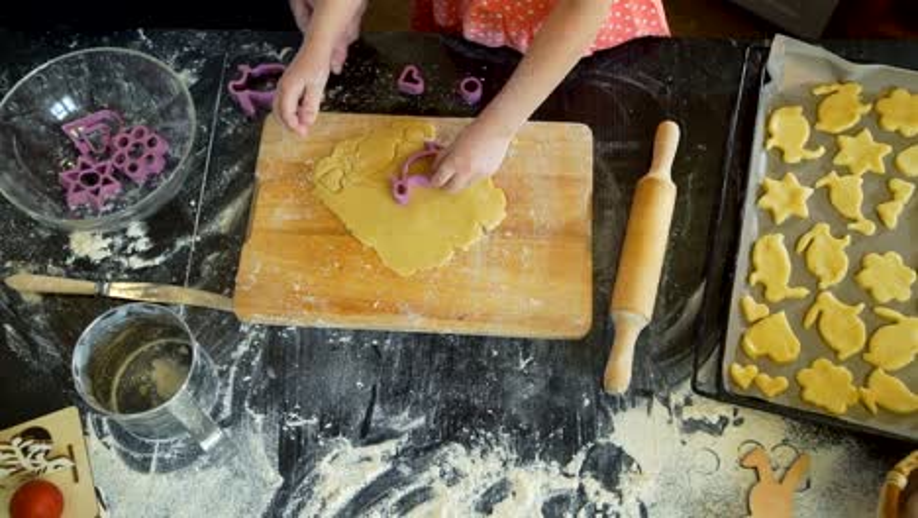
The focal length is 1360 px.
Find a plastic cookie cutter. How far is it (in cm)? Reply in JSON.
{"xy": [412, 179], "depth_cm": 163.2}
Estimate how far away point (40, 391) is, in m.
1.584
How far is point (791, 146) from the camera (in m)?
1.643
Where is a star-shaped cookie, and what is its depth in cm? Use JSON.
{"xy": [862, 154], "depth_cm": 163.5}
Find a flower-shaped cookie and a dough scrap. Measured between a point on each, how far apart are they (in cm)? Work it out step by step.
Flower-shaped cookie: at (828, 387), depth ≈ 153.2 cm
Dough scrap: at (393, 220), depth ≈ 162.6 cm
Gap across the image ≈ 53.2 cm
Depth gap = 162.6 - 153.2 = 9.4 cm
Total distance = sqrt(gap across the image^2 + depth gap^2) = sqrt(53.2^2 + 9.4^2) = 54.0 cm
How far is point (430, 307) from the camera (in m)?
1.580
